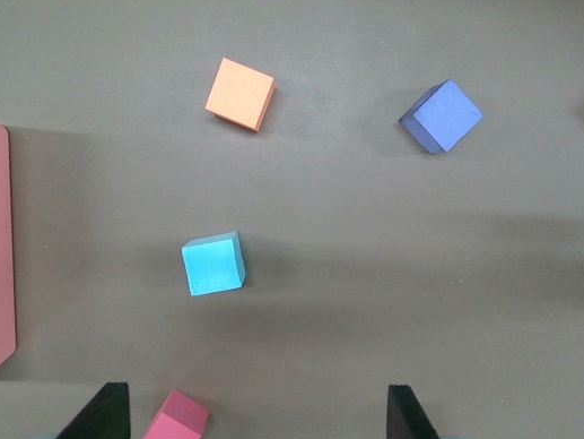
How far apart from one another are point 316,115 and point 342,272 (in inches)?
8.04

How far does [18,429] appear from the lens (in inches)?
23.49

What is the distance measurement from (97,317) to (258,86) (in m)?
0.368

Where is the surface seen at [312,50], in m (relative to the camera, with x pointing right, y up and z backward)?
(0.025, 0.208, -0.543)

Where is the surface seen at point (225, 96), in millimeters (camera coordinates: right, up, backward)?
(-74, 135, -486)

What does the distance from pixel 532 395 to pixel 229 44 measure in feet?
2.049

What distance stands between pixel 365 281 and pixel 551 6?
41.3cm

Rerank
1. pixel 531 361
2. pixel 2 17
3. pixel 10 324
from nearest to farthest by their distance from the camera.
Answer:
pixel 2 17 → pixel 10 324 → pixel 531 361

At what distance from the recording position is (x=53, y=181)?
0.555 m

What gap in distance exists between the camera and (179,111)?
1.798 feet

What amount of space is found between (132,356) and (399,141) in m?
0.455

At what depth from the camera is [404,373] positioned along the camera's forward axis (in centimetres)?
60.0

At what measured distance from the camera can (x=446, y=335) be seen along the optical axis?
59.4 cm

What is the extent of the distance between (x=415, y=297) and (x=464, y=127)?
22.8cm

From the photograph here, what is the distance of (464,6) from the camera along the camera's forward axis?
1.778 ft

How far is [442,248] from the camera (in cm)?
57.9

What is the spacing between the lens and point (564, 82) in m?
0.556

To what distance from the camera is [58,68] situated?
1.764 ft

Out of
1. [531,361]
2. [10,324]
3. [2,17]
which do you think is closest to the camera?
[2,17]

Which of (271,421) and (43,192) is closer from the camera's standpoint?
(43,192)

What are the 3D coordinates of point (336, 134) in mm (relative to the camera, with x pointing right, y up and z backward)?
(56, 108, -557)

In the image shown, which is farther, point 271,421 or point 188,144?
point 271,421
